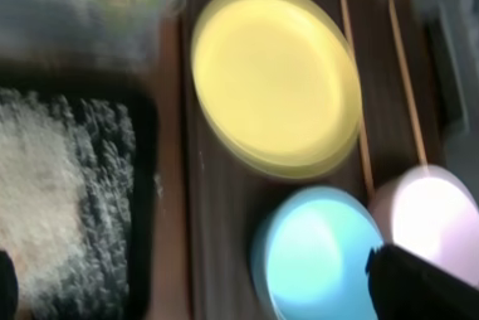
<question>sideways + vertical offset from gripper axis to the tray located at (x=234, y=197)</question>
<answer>right by 4.0 centimetres; down by 14.4 centimetres</answer>
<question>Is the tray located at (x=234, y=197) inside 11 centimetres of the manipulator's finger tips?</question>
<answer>no</answer>
